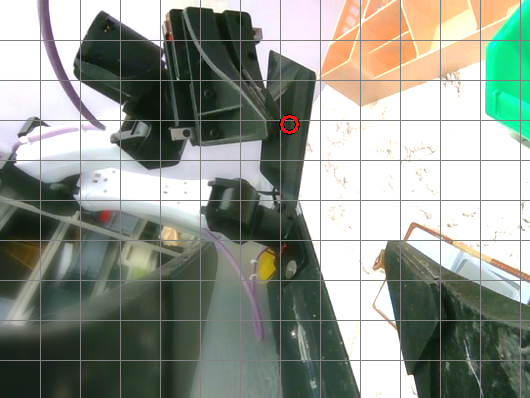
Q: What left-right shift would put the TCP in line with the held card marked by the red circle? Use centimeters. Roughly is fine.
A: left 1
